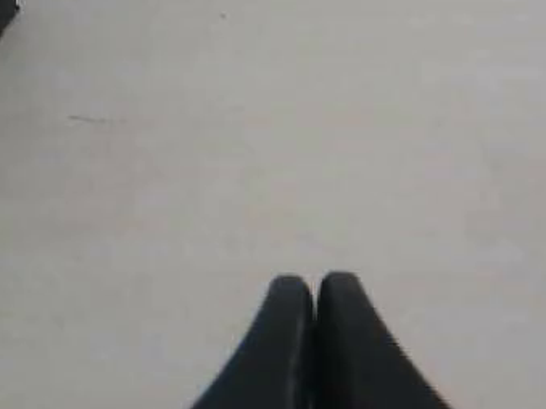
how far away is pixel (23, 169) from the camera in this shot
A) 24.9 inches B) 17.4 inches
B
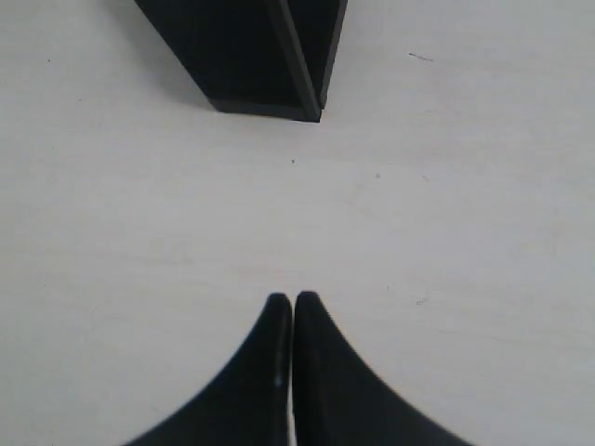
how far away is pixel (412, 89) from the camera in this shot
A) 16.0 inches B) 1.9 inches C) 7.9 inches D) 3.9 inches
A
